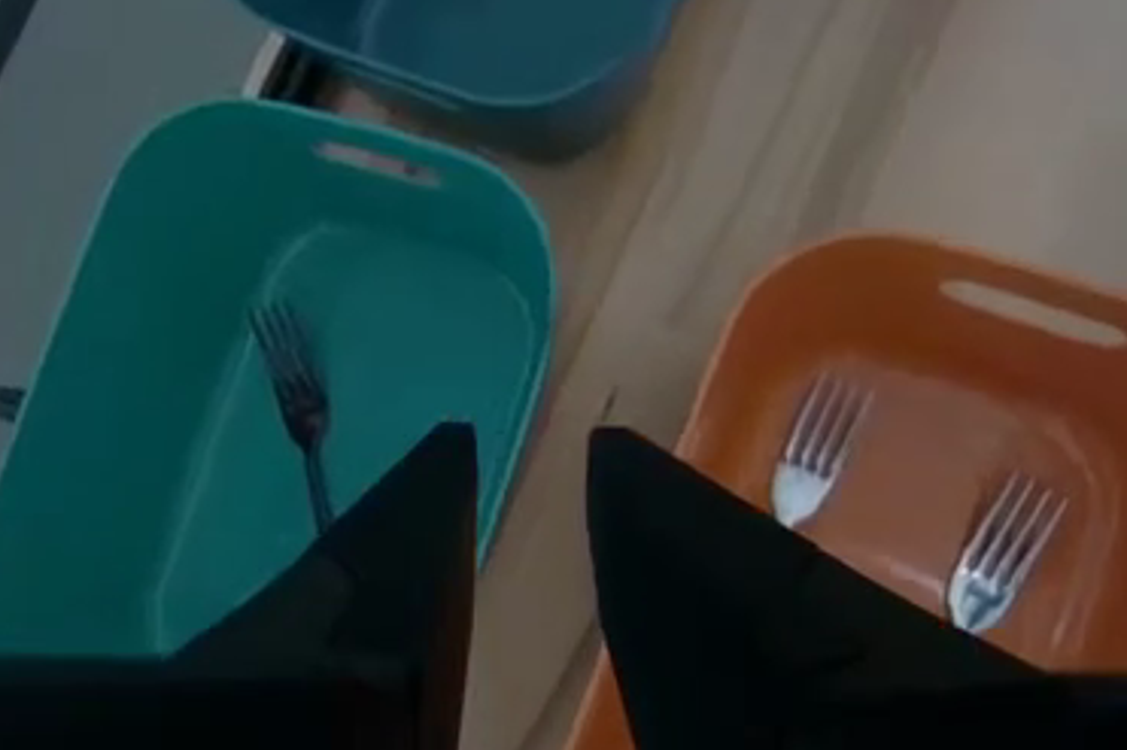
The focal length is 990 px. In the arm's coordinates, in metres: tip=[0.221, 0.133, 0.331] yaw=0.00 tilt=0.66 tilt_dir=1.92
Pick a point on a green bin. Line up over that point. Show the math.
Green bin: at (135, 362)
Spot straight below the gripper: (691, 553)
Error right in the image ≈ -0.227 m
Error up in the image ≈ 0.081 m
Image right, in the arm's axes = (cos(yaw), sin(yaw)) = (cos(0.00), sin(0.00)) = (1.000, 0.000)
Image up, in the arm's axes = (-sin(yaw), cos(yaw)) = (0.000, 1.000)
Move = error right × image right + error up × image up = -0.227 × (1.000, 0.000) + 0.081 × (0.000, 1.000) = (-0.227, 0.081) m
New position = tip + move = (0.221, 0.133) + (-0.227, 0.081) = (-0.006, 0.214) m
Distance to move = √((-0.227)² + 0.081²) = 0.241 m
Lined up before the move (within 0.02 m)? 0.241 ≥ 0.02, so no
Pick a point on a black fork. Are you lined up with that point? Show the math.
Black fork: at (296, 393)
Spot straight below the gripper: (691, 553)
Error right in the image ≈ -0.182 m
Error up in the image ≈ 0.077 m
Image right, in the arm's axes = (cos(yaw), sin(yaw)) = (cos(0.00), sin(0.00)) = (1.000, 0.000)
Image up, in the arm's axes = (-sin(yaw), cos(yaw)) = (0.000, 1.000)
Move = error right × image right + error up × image up = -0.182 × (1.000, 0.000) + 0.077 × (0.000, 1.000) = (-0.182, 0.077) m
New position = tip + move = (0.221, 0.133) + (-0.182, 0.077) = (0.039, 0.210) m
Distance to move = √((-0.182)² + 0.077²) = 0.198 m
Lined up (within 0.02 m)? 0.198 ≥ 0.02, so no
